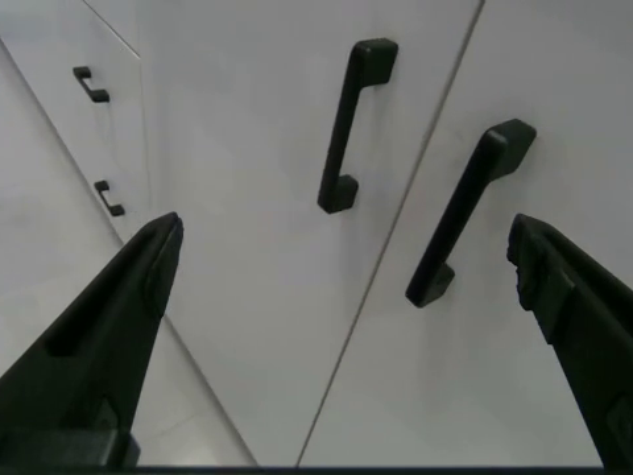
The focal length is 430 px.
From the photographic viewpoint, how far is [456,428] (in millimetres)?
235

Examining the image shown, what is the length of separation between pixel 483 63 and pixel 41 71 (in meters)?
1.178

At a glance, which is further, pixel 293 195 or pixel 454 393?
pixel 293 195

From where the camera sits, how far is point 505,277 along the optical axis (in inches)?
7.29

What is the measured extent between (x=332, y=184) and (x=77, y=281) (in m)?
0.823

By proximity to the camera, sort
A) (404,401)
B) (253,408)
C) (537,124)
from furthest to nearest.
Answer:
(253,408), (404,401), (537,124)

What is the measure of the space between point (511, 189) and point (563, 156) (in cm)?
2.4

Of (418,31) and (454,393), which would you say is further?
(454,393)

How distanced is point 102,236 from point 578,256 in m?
1.030

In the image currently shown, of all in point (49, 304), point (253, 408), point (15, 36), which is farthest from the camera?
point (15, 36)

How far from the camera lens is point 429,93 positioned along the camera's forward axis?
19.1cm

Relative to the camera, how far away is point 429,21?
0.592ft

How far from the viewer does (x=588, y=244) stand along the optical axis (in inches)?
6.03

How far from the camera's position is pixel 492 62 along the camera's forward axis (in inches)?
6.40

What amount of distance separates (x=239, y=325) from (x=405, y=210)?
0.969 feet

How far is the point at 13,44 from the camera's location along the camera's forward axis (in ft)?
4.016

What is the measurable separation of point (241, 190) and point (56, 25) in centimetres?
67.3

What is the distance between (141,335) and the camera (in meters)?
0.094

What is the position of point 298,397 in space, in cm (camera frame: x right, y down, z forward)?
(-1.7, 14.7, 39.3)

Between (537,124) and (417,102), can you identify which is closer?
(537,124)

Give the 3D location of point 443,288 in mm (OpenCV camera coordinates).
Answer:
(61, 25, 208)

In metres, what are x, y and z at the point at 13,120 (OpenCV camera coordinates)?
(-0.876, -0.337, 1.228)

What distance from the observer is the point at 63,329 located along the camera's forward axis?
3.09 inches
